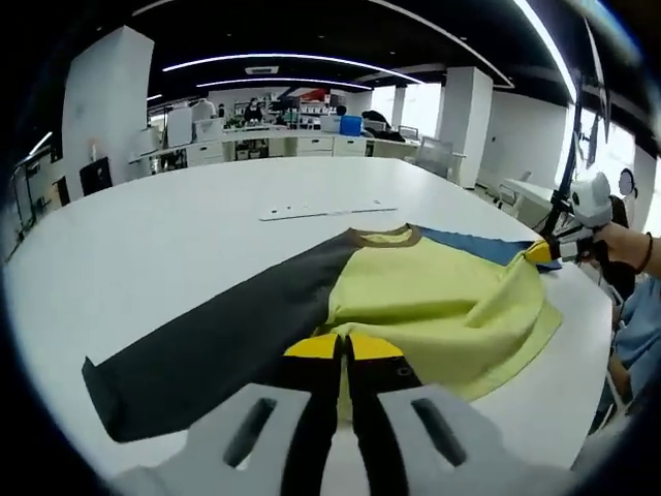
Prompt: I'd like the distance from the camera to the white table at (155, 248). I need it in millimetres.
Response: ~267 millimetres

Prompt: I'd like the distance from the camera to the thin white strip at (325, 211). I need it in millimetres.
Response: ~422 millimetres

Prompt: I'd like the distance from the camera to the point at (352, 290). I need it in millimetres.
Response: ~232 millimetres

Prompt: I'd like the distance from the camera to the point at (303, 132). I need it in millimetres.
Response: ~2374 millimetres

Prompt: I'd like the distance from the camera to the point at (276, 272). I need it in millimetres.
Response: ~254 millimetres

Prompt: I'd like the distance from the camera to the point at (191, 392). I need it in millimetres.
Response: ~112 millimetres

